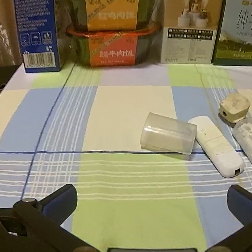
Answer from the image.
Which is the more faraway one, the surface at (51, 149) or the surface at (236, 78)?
surface at (236, 78)
Which is the more faraway one, the surface at (42, 228) or the surface at (206, 160)?
surface at (206, 160)
Which is the more faraway one, the checked worktop at pixel (127, 176) or the surface at (122, 105)?
surface at (122, 105)
